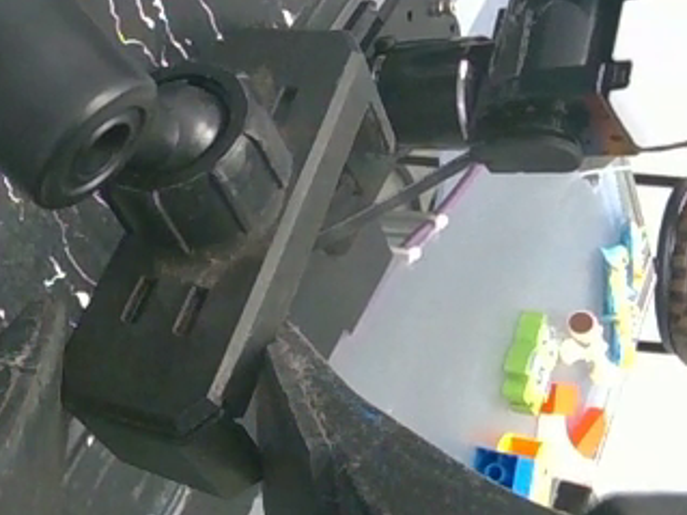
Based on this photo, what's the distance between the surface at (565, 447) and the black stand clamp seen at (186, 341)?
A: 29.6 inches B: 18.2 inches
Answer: A
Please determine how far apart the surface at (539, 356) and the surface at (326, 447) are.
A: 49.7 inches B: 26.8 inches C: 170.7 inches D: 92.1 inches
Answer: B
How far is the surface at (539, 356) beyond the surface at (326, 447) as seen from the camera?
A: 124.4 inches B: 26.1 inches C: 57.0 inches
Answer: B
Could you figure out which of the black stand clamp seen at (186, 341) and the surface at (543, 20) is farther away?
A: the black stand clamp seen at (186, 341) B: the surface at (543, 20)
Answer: B
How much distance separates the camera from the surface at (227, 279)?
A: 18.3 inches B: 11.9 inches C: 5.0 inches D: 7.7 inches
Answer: C
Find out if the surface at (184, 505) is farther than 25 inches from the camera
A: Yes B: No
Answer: B
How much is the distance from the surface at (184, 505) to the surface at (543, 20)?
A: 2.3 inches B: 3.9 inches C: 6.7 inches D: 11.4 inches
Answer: D
